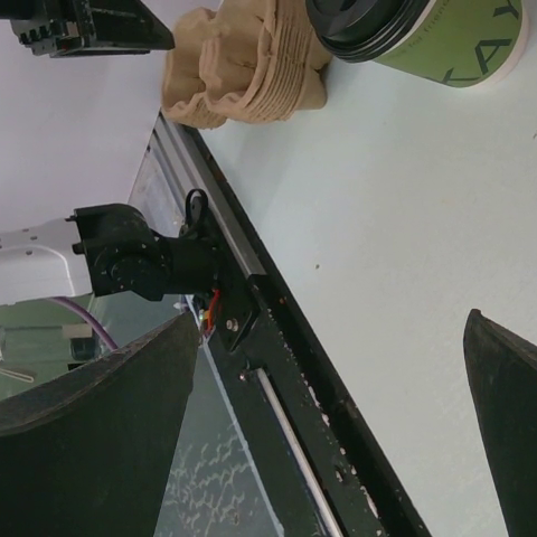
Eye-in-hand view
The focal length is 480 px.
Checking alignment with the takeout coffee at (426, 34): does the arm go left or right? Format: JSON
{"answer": "right"}
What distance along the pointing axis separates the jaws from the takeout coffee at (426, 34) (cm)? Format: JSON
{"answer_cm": 15.9}
